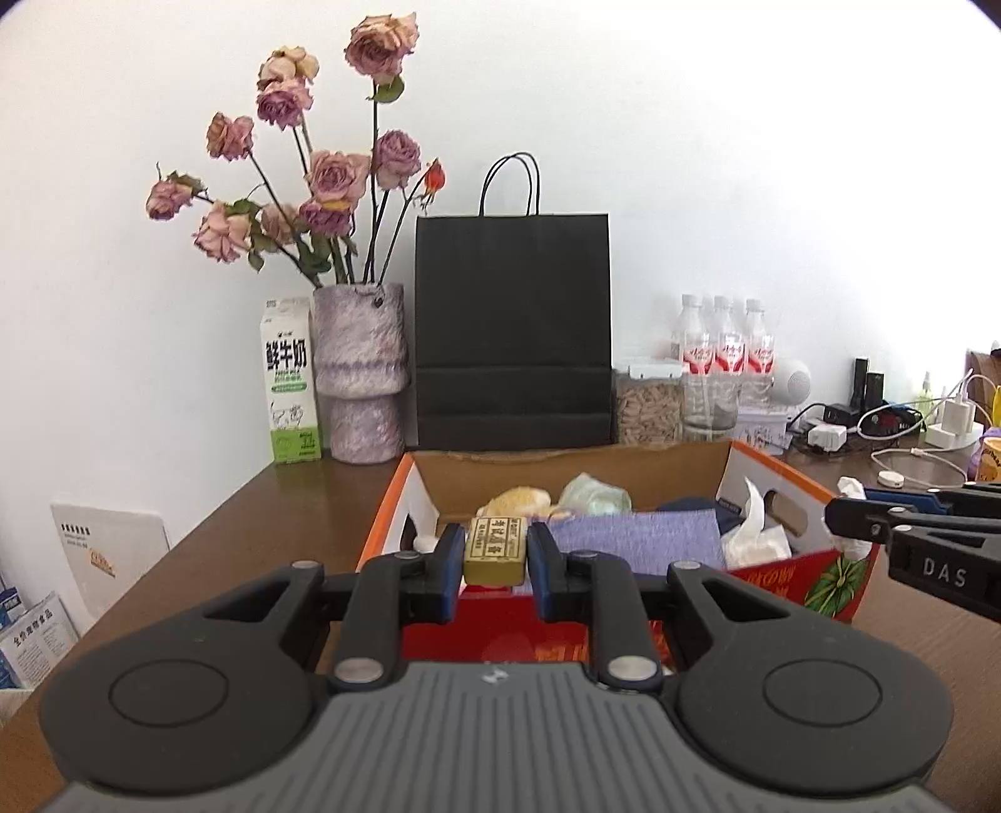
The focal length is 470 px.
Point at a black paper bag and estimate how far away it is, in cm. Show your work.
Pixel: (512, 300)
Edge pixels: (415, 304), (609, 298)
Apparent span = √((609 − 415)² + (304 − 298)²) = 194 px
Real span ≈ 25.1 cm
Depth = focal length × real span / apparent span = 470 × 25.1 / 194 = 60.8 cm
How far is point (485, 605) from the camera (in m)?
0.210
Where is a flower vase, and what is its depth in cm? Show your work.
Pixel: (363, 371)
Edge pixels: (316, 376), (408, 370)
Apparent span = √((408 − 316)² + (376 − 370)²) = 92 px
Real span ≈ 12.6 cm
Depth = focal length × real span / apparent span = 470 × 12.6 / 92 = 64.4 cm
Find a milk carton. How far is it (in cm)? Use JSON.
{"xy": [289, 391], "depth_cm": 61.6}
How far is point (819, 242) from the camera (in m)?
0.679
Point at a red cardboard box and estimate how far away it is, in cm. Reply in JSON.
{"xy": [436, 489], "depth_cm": 43.9}
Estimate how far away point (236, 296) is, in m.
0.678
